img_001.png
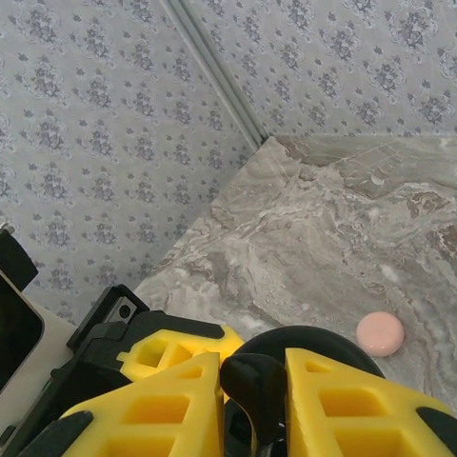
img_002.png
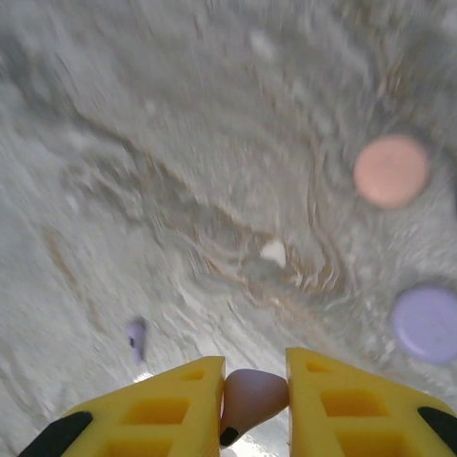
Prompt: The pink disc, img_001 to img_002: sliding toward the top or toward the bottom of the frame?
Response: Toward the top

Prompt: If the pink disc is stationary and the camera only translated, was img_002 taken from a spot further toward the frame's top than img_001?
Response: No

